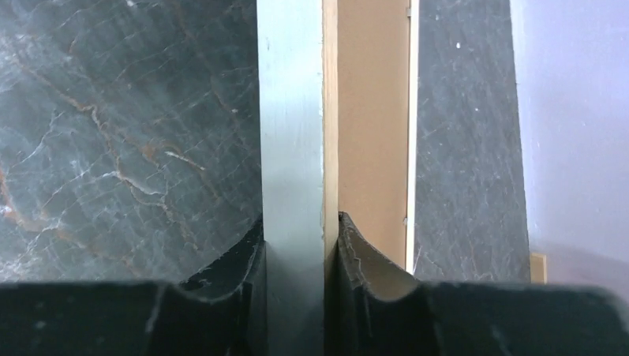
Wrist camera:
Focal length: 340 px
Depth-wise, of the spot at (429,142) and the spot at (213,149), the nearer is the spot at (213,149).
Depth-wise, of the spot at (279,161) and the spot at (447,37), the nearer is the spot at (279,161).
Depth-wise, of the spot at (560,86) and the spot at (159,135), the nearer is the spot at (159,135).
Looking through the camera, the spot at (526,60) is about 56.7 cm away.
